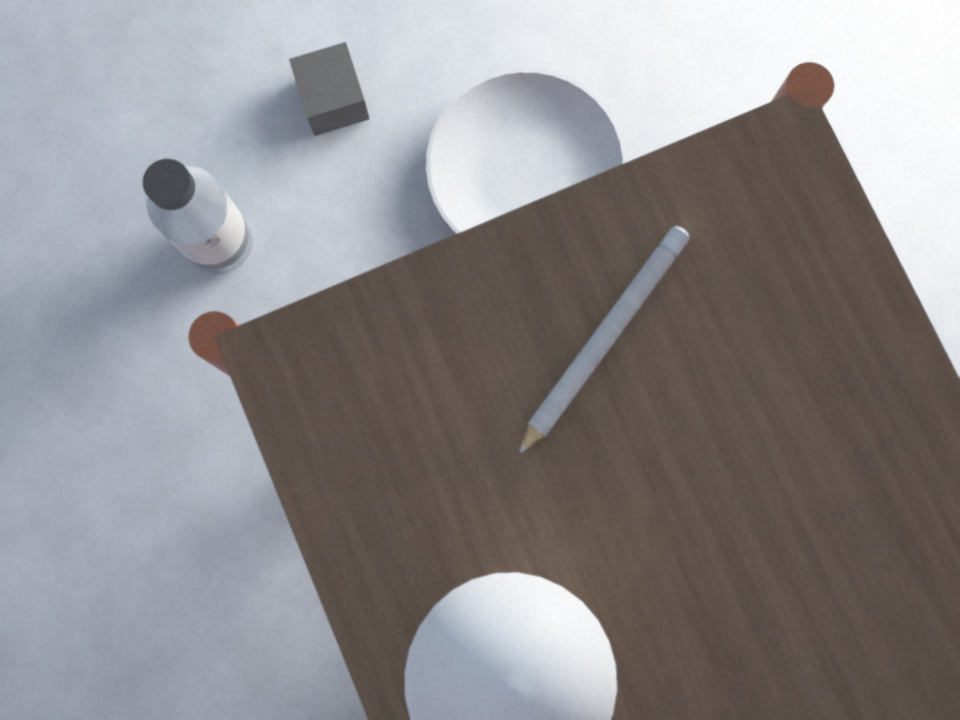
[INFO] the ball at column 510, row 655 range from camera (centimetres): 32
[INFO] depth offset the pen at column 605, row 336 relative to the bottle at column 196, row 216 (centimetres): -33
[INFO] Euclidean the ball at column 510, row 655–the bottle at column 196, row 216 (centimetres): 48
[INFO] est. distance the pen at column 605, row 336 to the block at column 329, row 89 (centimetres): 49
